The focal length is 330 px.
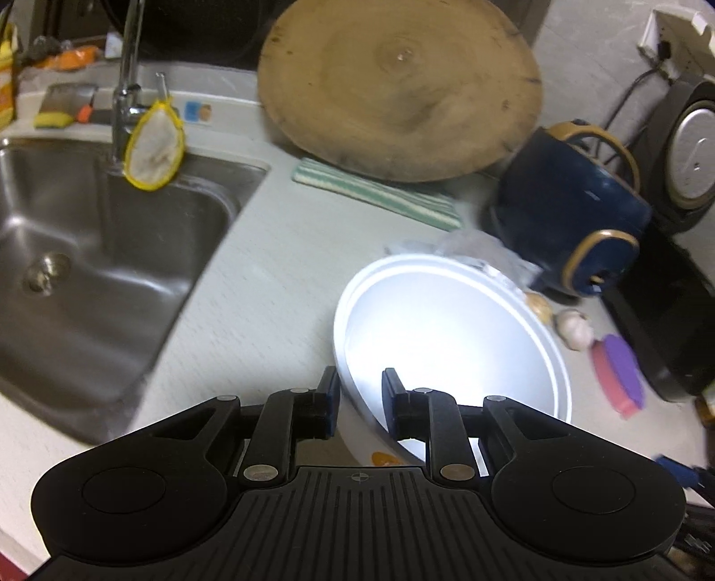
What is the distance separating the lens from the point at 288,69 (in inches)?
14.99

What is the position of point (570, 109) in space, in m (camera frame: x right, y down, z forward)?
(0.361, -0.316, 0.416)

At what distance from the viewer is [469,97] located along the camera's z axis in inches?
14.94

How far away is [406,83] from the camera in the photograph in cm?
38.0

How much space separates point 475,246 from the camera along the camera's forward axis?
0.303 meters

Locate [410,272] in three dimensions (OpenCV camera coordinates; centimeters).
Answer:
(3.2, -1.4, 20.3)

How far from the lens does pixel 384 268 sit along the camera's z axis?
19.1cm

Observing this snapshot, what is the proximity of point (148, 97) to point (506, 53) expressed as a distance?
1.889ft

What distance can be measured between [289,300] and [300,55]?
0.352 m

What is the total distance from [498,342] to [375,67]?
38.1 centimetres

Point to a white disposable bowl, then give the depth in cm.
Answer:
(451, 330), 22.1 cm

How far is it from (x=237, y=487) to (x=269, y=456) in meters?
0.011

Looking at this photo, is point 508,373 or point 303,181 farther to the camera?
point 303,181

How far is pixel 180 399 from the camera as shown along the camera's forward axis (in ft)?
0.585

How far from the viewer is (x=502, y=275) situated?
28.8 cm

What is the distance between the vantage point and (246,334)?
9.06 inches

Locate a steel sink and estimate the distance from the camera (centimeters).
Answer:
(102, 250), 45.6 centimeters

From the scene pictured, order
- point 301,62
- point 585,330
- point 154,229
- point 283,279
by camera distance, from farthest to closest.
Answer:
point 154,229, point 301,62, point 585,330, point 283,279
